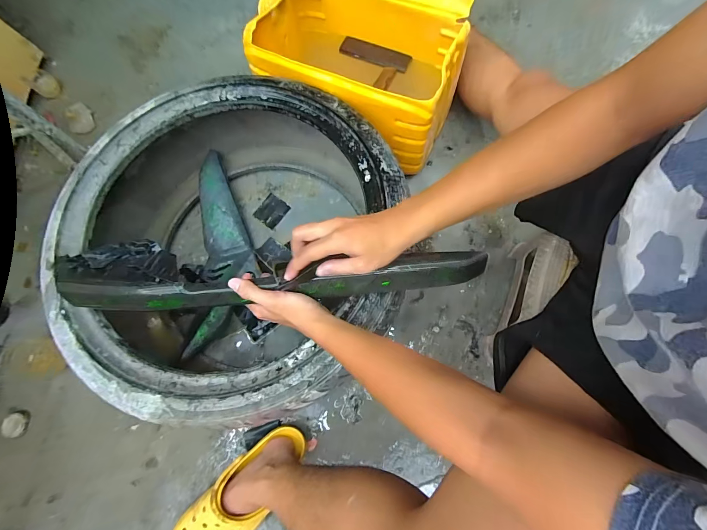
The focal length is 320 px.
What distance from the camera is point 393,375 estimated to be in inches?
11.78

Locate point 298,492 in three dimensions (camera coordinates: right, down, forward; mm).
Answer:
(-72, 296, 412)

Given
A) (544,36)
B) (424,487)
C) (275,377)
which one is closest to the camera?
(275,377)

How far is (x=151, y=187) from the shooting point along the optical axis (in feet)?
2.282

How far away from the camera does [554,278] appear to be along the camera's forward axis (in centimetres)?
48.9

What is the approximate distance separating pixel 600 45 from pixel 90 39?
143.1 cm

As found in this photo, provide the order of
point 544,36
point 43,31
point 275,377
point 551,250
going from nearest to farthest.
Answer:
point 275,377 → point 551,250 → point 544,36 → point 43,31

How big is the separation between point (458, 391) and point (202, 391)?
337mm

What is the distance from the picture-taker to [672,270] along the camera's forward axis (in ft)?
0.829

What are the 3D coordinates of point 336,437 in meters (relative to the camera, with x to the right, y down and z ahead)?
(-0.032, 0.330, 0.606)

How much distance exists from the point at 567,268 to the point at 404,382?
1.172 feet

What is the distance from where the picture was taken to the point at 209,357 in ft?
2.137

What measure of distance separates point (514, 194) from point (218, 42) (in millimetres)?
978

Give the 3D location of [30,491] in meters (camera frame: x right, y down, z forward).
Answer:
(-0.619, 0.434, 0.608)

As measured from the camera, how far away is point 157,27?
0.914 meters

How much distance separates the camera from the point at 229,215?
0.701 meters

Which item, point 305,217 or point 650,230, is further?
point 305,217

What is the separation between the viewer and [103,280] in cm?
42.1

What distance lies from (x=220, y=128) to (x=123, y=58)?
1.633 feet

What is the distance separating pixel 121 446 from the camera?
0.632m

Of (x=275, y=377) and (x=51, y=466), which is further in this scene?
(x=51, y=466)

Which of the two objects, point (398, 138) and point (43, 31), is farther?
point (43, 31)
